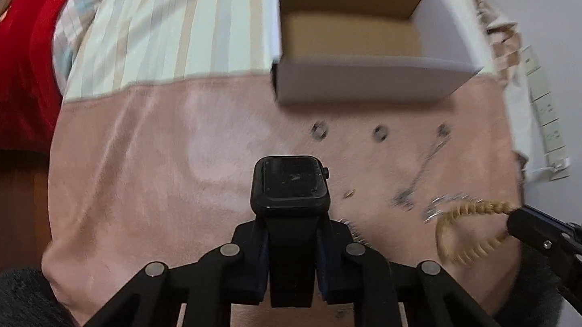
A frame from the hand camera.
Input: The direction from the cardboard box at (359, 34) to the black watch in the image: down or up?
1) down
2) up
Output: 1) down
Input: From the camera's point of view, does the black watch need to move closer or farther to get to the cardboard box at (359, 34)?
1) farther
2) closer
Output: 1) farther
Input: is the black watch less than 20 millimeters across
1) Yes
2) No
Output: 2) No
